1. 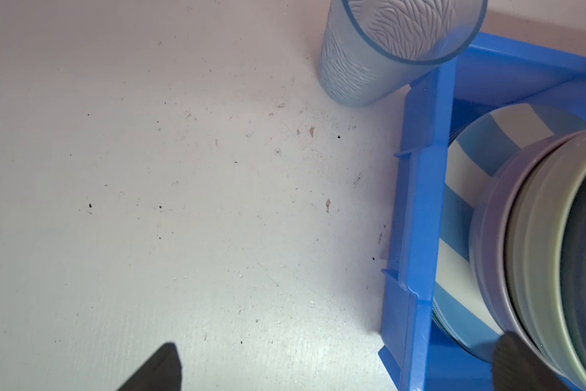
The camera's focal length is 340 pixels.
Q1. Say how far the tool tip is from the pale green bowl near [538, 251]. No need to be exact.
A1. 15cm

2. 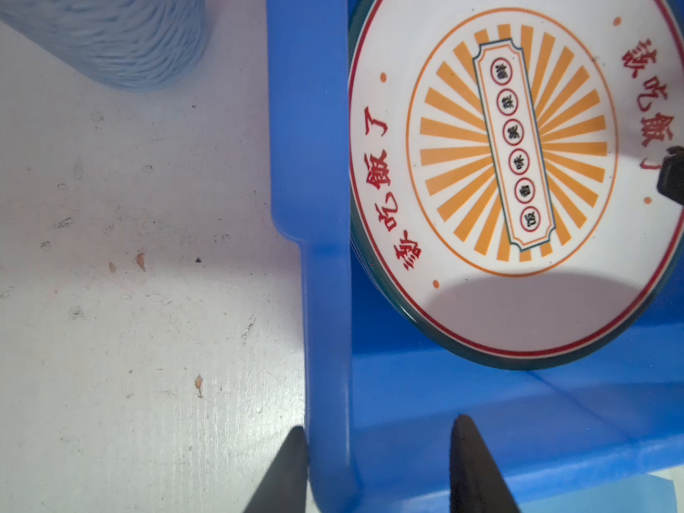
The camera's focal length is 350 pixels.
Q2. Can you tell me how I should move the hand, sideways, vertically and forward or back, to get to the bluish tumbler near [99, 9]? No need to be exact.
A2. left 7cm, up 10cm, forward 6cm

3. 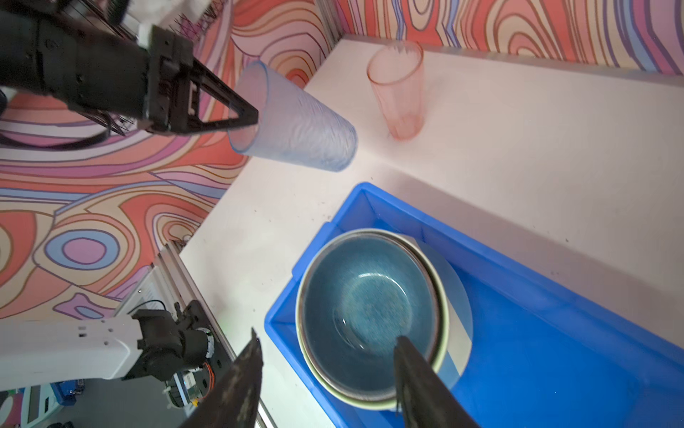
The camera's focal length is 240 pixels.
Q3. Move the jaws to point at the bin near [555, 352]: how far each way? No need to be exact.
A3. right 26cm, down 17cm

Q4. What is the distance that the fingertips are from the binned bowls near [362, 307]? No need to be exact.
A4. 21cm

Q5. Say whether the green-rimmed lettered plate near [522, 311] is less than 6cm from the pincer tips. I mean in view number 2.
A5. nope

